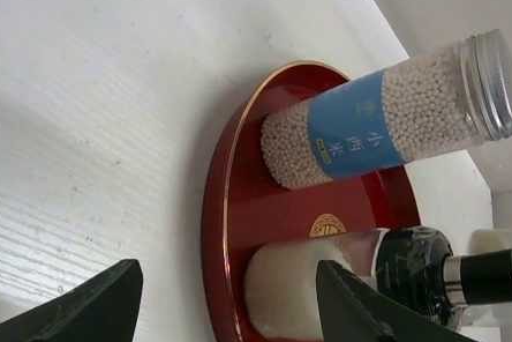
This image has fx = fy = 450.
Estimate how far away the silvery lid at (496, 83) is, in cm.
22.3
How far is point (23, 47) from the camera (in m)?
0.196
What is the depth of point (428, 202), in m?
0.572
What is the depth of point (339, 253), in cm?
24.1
